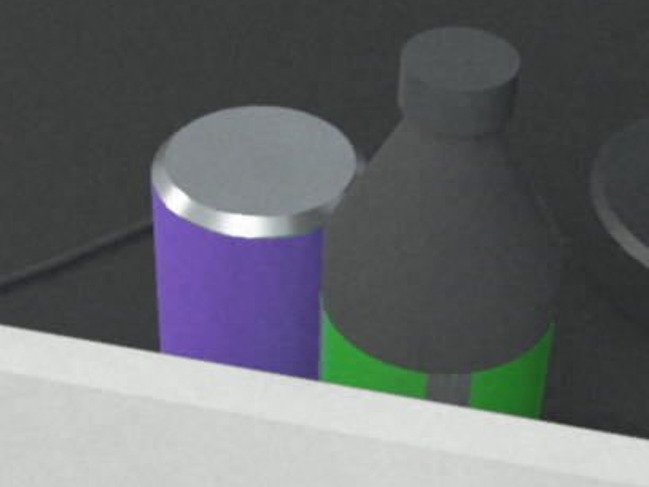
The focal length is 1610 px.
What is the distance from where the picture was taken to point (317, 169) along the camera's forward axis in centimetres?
48.8

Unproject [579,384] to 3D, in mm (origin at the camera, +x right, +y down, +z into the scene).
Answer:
(95, 52, 594)

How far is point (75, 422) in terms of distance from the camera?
35.0 centimetres

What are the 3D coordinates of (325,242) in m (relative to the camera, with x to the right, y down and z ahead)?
(0.000, 0.000, 0.438)

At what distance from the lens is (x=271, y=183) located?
1.579 ft

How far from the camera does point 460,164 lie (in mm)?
408

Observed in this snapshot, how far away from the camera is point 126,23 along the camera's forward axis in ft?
2.581

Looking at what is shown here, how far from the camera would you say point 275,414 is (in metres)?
0.337

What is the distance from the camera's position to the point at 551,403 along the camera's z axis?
0.586 metres

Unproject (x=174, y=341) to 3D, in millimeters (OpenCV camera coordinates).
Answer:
(-48, 31, 511)

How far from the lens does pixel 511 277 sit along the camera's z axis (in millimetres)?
418

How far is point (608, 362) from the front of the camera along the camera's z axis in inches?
23.79
